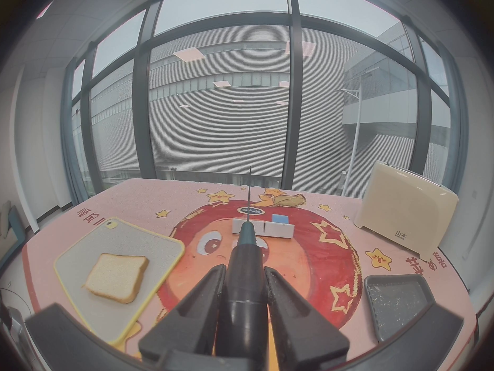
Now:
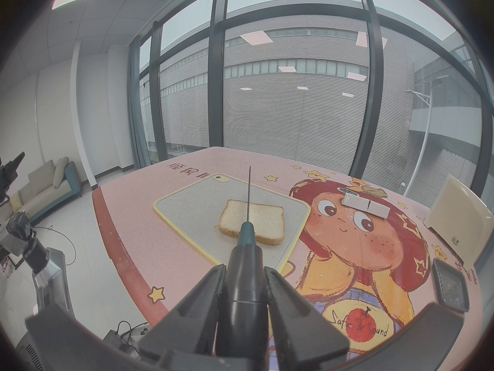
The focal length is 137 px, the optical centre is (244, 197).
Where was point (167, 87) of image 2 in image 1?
[100, 112]
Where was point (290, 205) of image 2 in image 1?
[162, 250]
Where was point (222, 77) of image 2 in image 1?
[147, 99]
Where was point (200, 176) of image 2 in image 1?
[96, 224]
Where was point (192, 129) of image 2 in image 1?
[123, 156]
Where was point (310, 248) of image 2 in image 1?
[163, 304]
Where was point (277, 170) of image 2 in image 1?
[176, 200]
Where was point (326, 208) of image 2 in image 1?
[208, 243]
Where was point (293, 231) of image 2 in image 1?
[150, 285]
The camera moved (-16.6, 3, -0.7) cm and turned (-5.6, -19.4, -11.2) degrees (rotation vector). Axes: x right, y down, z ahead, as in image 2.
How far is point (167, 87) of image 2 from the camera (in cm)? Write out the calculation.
Match in image 1: (100, 112)
Lens distortion: too large to triangulate
Depth by eye ≈ 165.1 cm
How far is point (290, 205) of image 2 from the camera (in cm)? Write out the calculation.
Match in image 1: (162, 250)
Lens distortion: too large to triangulate
Depth by eye ≈ 25.9 cm
